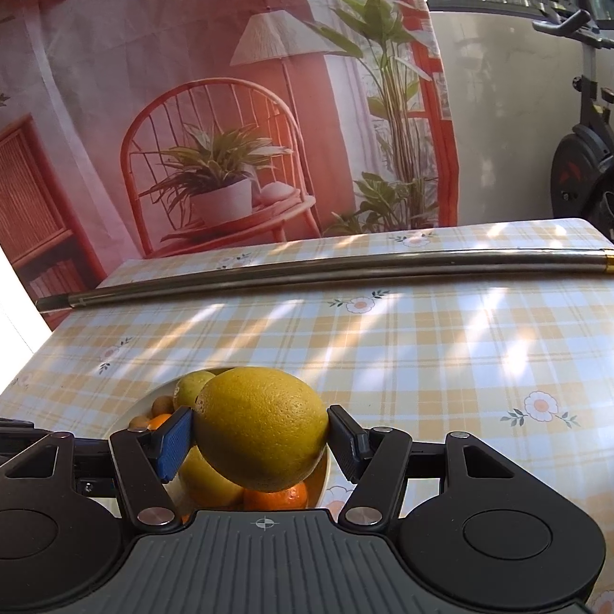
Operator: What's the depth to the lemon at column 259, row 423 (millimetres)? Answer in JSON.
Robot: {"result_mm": 114}
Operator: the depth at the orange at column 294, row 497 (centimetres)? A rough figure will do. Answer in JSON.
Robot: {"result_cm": 20}
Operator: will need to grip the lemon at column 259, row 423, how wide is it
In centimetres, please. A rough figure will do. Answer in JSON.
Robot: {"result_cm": 5}
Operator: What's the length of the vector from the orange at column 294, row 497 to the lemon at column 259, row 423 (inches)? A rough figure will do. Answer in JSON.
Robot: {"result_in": 4}
